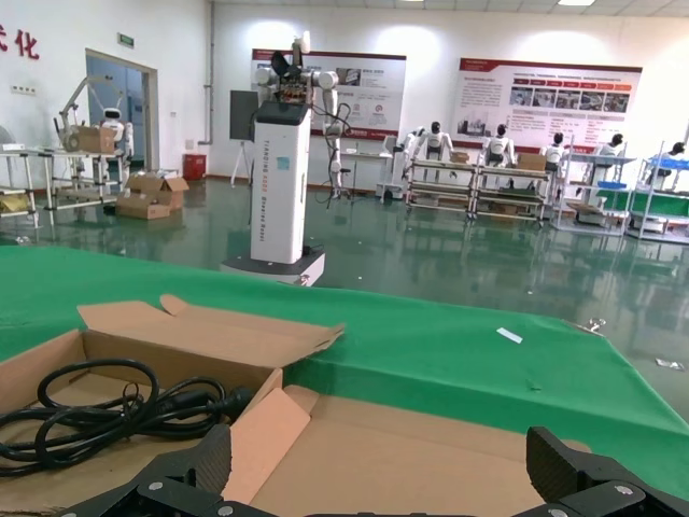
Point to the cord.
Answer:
[102, 414]

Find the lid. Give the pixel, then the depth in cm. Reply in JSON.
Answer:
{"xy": [409, 453], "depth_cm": 39.2}

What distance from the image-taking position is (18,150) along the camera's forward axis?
3944mm

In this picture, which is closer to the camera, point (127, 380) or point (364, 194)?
point (127, 380)

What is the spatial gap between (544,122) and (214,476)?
6894mm

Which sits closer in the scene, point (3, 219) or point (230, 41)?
point (3, 219)

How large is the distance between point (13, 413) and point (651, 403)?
689 mm

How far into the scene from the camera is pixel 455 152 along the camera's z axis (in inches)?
242.02

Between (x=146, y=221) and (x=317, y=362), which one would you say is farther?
(x=146, y=221)

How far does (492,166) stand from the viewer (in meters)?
5.777

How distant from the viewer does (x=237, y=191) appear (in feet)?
20.984

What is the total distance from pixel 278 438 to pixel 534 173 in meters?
5.933

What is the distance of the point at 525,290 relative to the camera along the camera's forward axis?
3309 millimetres

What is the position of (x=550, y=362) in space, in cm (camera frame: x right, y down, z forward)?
(28.8, 14.3, 59.2)

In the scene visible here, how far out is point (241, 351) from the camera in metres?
0.495

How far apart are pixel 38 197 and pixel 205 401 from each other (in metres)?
5.289

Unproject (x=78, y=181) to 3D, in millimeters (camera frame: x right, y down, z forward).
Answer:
(-3102, -919, 4821)

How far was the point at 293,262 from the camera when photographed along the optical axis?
2.690 meters

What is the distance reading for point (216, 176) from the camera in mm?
7095
